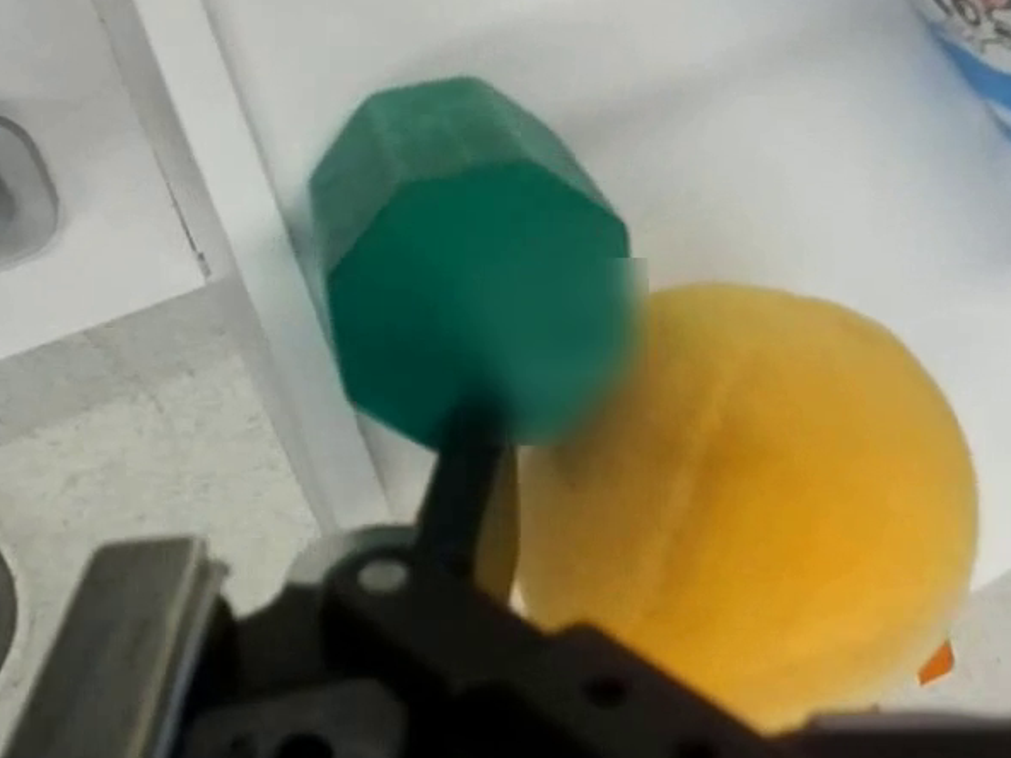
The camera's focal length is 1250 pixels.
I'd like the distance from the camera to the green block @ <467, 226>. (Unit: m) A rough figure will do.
0.14
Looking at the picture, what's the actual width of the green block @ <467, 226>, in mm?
36
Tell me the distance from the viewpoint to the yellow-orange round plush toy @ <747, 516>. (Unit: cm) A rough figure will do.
16
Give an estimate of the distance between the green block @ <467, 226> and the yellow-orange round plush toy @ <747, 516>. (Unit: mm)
53
